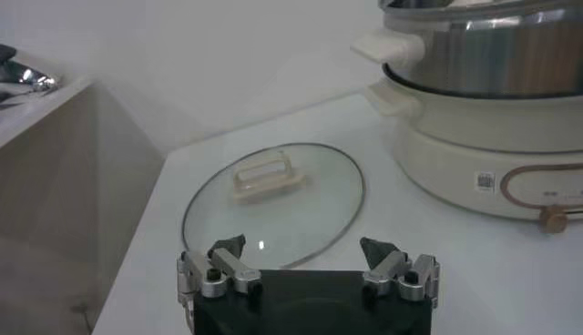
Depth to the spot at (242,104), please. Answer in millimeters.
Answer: Maybe 669 mm.
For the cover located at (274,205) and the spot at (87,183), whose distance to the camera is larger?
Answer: Looks like the spot at (87,183).
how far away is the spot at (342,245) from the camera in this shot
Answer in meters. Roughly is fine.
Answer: The camera is 0.36 m from the spot at (342,245).
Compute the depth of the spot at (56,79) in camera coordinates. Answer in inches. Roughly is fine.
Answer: Somewhere near 21 in.
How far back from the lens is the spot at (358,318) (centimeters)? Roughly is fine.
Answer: 13 cm from the camera.
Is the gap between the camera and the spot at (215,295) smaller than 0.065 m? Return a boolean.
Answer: False
